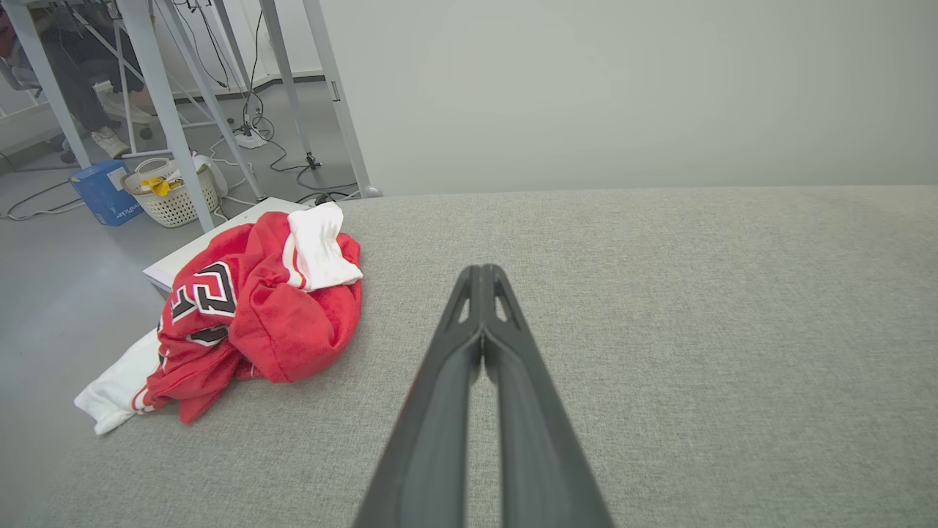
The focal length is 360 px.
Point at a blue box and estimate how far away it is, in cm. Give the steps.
Location: (115, 207)
Edge pixels: (94, 165), (123, 223)
Size in the image = √((123 - 94)² + (223 - 165)²) = 65 px
True size ≈ 18.9 cm
Depth = focal length × true size / size in the image = 360 × 18.9 / 65 = 104.7 cm
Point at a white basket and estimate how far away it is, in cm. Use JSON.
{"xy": [171, 210], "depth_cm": 101.5}
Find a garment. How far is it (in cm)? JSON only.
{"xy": [261, 310], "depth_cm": 19.6}
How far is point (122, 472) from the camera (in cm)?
20.2
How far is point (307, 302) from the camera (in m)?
0.22
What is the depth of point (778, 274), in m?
0.27
